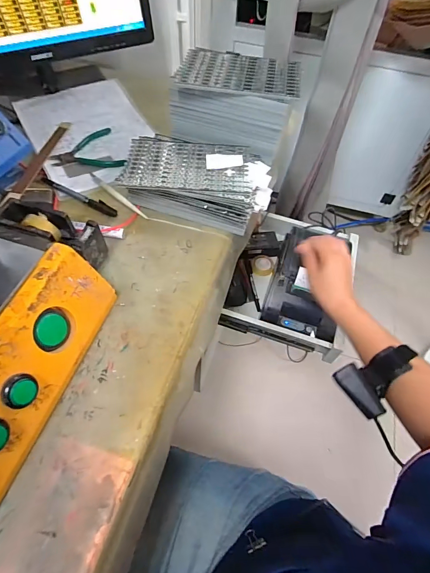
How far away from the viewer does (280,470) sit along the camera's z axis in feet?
3.55

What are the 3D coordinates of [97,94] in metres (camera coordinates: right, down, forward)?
(-0.245, -0.399, 0.695)

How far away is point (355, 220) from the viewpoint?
1626mm

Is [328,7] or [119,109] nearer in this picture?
[119,109]

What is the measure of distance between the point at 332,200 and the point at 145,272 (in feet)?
4.57

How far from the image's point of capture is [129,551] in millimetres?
335

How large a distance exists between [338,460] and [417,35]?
1.29 metres

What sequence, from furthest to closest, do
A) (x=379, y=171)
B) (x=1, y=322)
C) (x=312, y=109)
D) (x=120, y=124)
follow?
1. (x=379, y=171)
2. (x=312, y=109)
3. (x=120, y=124)
4. (x=1, y=322)

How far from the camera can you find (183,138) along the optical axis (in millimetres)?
593

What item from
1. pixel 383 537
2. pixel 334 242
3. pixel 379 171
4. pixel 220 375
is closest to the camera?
pixel 383 537

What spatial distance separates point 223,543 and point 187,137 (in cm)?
64.5

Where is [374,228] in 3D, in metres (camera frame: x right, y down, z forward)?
(0.753, -0.272, 1.560)

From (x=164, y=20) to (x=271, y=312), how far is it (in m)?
0.67

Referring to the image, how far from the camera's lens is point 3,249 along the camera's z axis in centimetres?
52.8

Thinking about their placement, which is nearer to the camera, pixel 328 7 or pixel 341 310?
pixel 341 310

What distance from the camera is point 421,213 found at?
3.865 feet

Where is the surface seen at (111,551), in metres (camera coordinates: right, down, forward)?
(-0.098, 0.250, 0.314)

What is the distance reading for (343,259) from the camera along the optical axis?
0.49m

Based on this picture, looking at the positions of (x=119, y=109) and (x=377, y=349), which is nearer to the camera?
(x=377, y=349)

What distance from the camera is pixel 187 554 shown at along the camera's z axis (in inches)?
18.75

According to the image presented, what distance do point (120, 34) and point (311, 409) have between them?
113.8cm

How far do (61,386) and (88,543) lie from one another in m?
0.15

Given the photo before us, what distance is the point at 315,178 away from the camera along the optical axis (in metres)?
1.13
